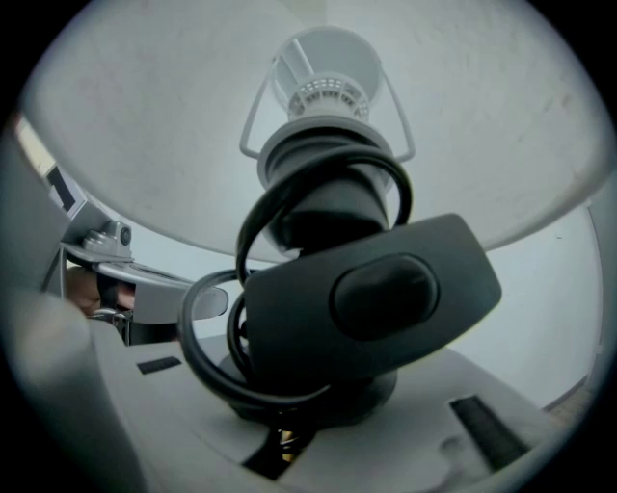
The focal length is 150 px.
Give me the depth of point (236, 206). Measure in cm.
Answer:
Measured from the camera, point (236, 206) is 80.3 cm away.
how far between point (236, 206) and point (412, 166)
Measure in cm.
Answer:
The real-world distance between point (236, 206) and point (412, 166) is approximately 114.0 cm.
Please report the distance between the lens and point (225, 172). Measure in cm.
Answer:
Seen from the camera, point (225, 172) lies at a depth of 71.4 cm.
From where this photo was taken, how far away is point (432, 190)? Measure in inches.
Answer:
The range from the camera to point (432, 190) is 27.7 in.
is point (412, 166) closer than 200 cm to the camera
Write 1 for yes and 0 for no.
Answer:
1
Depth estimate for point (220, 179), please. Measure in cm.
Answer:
Point (220, 179) has a depth from the camera of 69.4 cm.
